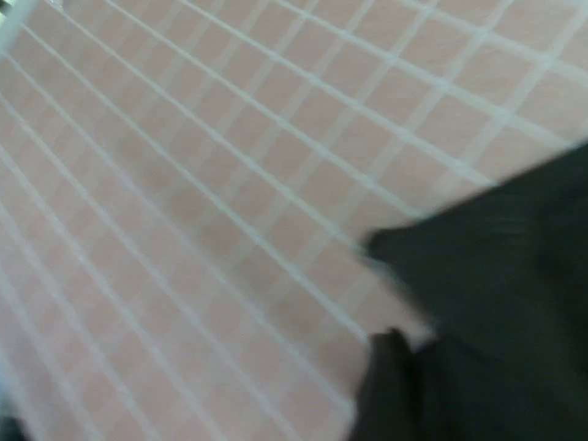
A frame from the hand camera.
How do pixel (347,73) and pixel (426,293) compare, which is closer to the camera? pixel (426,293)
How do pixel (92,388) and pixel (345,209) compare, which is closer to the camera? pixel (345,209)
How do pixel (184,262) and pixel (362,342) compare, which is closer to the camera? pixel (362,342)
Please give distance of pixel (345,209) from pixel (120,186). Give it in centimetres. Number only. 22.6
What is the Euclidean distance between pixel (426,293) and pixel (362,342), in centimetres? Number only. 5.5
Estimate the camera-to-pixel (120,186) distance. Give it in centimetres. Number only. 50.6
